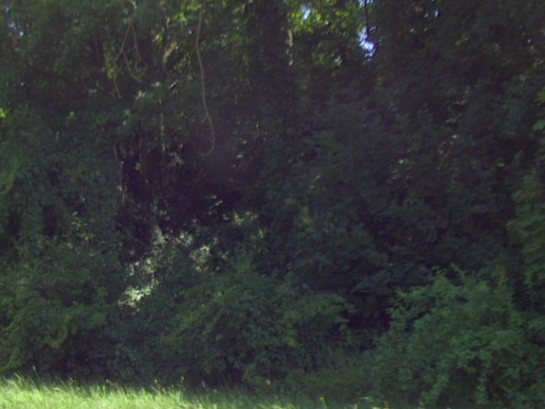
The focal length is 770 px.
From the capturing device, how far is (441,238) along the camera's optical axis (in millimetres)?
12496

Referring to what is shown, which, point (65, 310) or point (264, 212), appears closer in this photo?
point (65, 310)

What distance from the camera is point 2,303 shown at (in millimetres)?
12560

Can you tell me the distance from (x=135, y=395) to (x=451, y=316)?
4532mm

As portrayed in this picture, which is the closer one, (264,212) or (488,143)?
(488,143)

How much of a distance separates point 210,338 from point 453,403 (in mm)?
3594

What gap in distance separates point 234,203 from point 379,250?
22.6 ft

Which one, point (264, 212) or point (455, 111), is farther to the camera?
point (264, 212)

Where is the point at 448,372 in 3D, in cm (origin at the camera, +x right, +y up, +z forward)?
(208, -196, 945)

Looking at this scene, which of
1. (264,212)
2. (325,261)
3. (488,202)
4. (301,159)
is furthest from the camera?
(264,212)

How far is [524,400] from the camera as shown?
9414mm

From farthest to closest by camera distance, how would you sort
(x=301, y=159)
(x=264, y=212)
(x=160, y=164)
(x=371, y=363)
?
1. (x=160, y=164)
2. (x=264, y=212)
3. (x=301, y=159)
4. (x=371, y=363)

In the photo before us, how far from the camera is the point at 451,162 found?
478 inches

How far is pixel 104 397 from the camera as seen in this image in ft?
32.8

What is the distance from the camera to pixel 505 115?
1243 centimetres

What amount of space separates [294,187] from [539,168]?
395cm

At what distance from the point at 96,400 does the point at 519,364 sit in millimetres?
5146

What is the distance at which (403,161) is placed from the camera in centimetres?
1224

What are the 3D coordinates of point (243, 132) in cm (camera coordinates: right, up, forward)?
(-77, 171, 1944)

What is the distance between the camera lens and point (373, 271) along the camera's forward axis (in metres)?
13.1

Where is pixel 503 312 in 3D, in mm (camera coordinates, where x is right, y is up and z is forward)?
(2836, -1328, 9969)

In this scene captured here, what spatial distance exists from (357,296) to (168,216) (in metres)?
7.50

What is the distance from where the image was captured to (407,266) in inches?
487
